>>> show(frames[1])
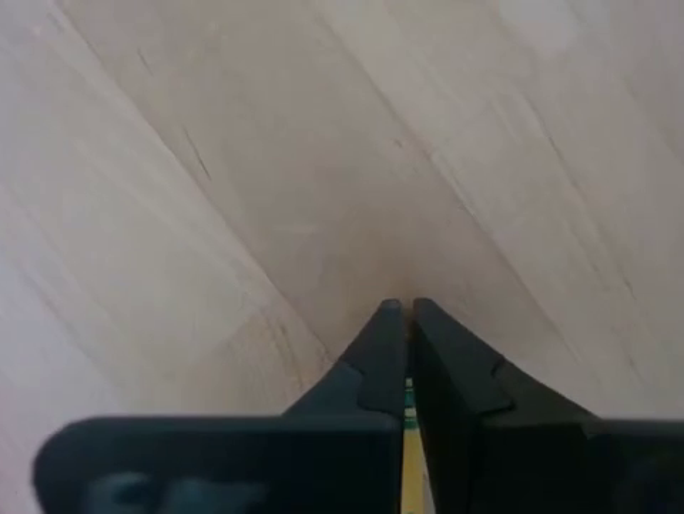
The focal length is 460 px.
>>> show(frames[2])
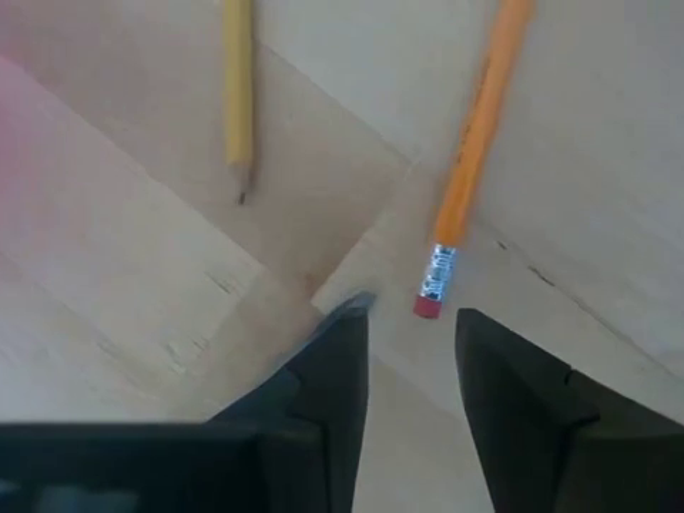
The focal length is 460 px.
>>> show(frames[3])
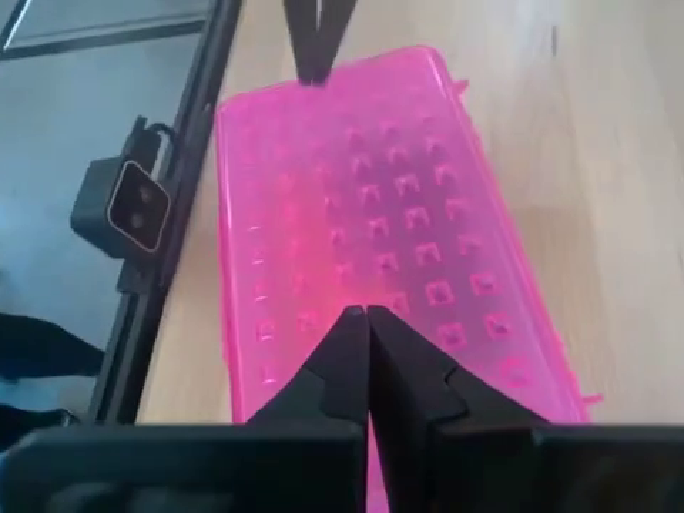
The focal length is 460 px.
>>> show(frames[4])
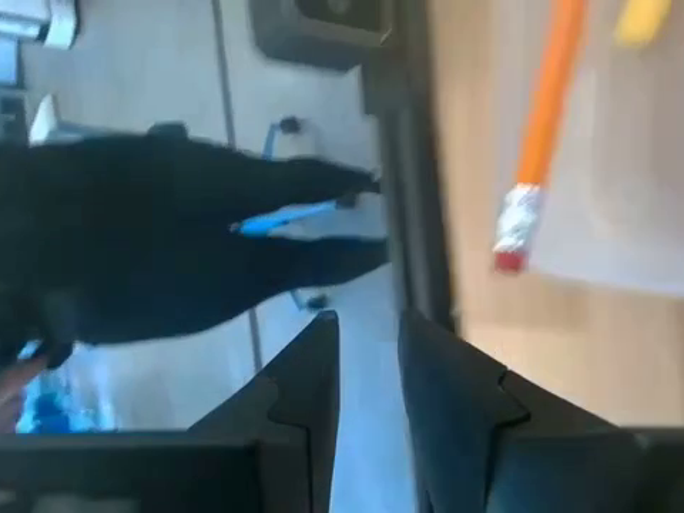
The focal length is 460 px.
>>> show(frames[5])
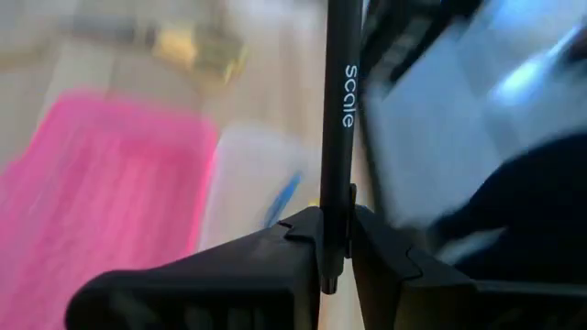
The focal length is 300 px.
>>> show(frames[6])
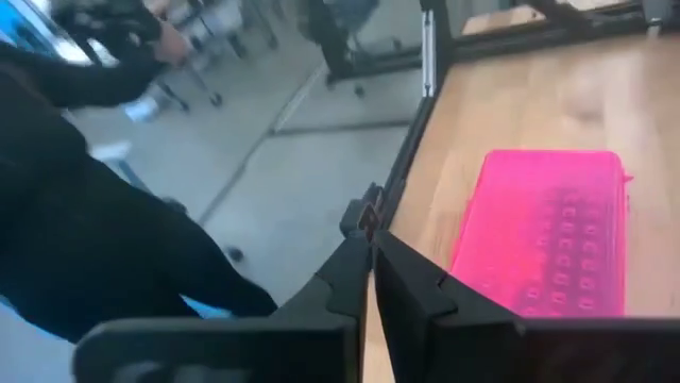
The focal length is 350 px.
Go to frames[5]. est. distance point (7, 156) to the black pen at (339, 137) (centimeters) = 29.2
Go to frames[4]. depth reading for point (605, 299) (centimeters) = 13.7
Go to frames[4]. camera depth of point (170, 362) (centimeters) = 259.3
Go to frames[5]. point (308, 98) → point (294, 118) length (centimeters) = 4.1
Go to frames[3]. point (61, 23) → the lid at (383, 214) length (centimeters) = 238.9
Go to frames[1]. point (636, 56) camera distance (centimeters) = 10.6
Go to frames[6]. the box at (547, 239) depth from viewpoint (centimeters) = 29.6
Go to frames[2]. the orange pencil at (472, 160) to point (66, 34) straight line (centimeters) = 11.9
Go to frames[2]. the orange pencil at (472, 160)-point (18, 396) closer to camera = orange pencil at (472, 160)
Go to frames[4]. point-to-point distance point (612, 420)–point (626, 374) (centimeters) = 1.6
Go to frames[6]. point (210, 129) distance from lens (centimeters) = 330.3
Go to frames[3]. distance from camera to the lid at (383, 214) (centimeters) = 19.4
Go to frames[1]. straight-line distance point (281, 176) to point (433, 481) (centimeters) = 7.3
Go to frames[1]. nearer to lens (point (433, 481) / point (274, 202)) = point (433, 481)
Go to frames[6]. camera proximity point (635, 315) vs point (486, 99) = point (635, 315)
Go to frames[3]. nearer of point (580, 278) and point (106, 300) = point (580, 278)
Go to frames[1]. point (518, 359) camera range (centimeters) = 11.0
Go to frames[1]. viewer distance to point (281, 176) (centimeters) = 11.0
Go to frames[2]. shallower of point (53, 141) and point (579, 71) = point (579, 71)
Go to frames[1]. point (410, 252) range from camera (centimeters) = 10.9
